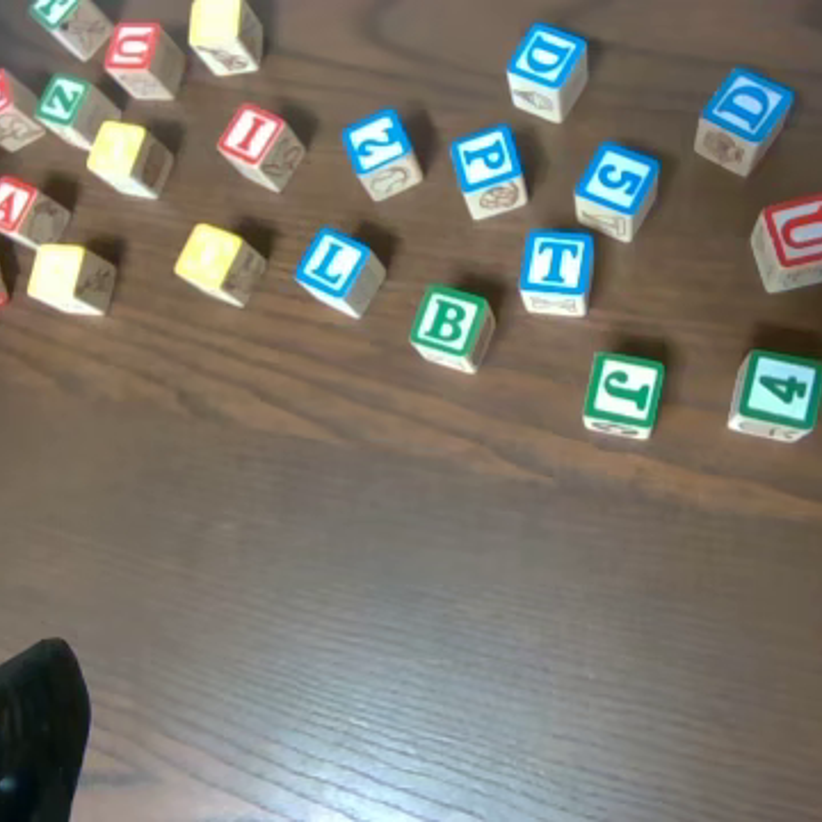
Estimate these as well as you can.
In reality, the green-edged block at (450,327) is 3.5 centimeters wide.
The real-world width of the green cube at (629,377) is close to 3.1 centimeters.
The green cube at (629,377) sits 32.0 centimeters from the camera.
